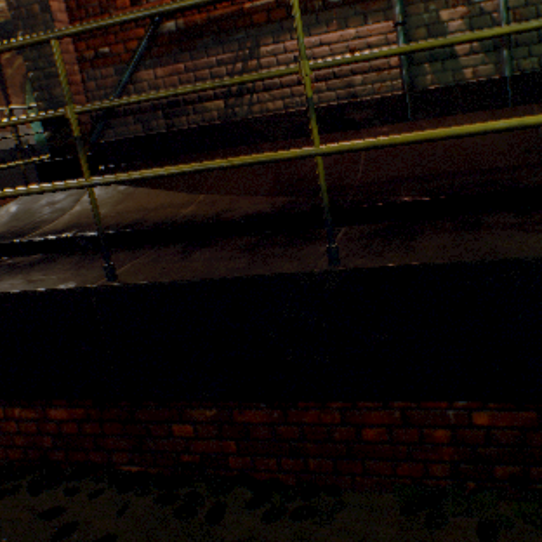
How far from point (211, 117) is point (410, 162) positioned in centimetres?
196

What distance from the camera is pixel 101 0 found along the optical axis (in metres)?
4.88

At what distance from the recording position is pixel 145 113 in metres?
5.13

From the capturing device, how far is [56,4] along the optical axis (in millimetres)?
4887

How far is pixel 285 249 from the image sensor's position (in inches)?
122

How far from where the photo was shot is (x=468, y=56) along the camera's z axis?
415 cm

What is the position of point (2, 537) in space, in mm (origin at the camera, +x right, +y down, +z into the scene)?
(-1856, 1822, 4096)

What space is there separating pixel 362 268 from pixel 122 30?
3668mm

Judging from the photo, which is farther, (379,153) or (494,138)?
(379,153)

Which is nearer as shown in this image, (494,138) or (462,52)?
(494,138)

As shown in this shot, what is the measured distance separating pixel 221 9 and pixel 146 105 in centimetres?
112

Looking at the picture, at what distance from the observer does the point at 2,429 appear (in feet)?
12.3

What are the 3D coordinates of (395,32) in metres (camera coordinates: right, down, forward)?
(0.99, -1.92, 4.24)

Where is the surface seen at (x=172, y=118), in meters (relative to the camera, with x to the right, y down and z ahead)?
(-0.90, -1.43, 5.06)

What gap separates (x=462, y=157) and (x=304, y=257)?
165cm

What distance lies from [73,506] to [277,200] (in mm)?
2400

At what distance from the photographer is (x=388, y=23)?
4239 mm

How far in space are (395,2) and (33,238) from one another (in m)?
3.28

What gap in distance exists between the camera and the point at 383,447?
9.60ft

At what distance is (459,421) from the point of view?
2745 millimetres
